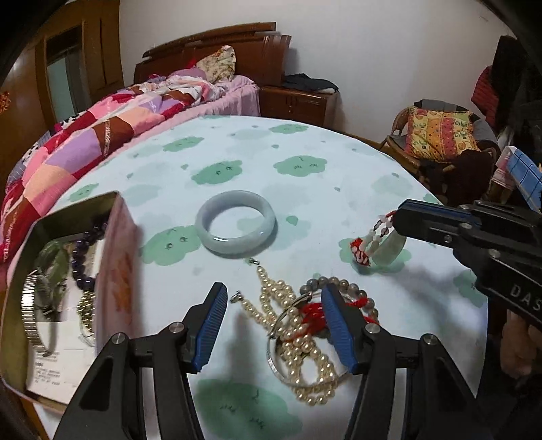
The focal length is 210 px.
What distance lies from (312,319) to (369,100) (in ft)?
6.028

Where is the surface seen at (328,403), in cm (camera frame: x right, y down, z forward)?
(3.4, 10.6, 9.4)

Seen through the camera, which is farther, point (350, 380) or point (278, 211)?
point (278, 211)

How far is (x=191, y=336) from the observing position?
7.1 centimetres

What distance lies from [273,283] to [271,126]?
29.8 cm

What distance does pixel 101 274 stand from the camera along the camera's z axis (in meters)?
0.100

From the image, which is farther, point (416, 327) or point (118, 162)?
point (118, 162)

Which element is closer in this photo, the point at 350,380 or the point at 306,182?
the point at 350,380

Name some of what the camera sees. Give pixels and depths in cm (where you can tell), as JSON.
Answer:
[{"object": "pearl necklace", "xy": [298, 335]}, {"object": "bangle", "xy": [235, 223]}, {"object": "jade pendant", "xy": [390, 247], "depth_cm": 12.5}]

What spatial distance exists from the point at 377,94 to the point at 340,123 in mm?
447

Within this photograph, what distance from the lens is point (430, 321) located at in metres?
0.122

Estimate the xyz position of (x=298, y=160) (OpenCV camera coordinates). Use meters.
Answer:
(0.033, -0.097, 0.266)

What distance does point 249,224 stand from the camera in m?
0.194

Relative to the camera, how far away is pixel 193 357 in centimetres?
6.4

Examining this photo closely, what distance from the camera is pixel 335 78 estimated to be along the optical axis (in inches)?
51.61

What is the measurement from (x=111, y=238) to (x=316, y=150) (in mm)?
276

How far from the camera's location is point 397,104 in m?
1.241

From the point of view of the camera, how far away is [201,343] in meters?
0.071
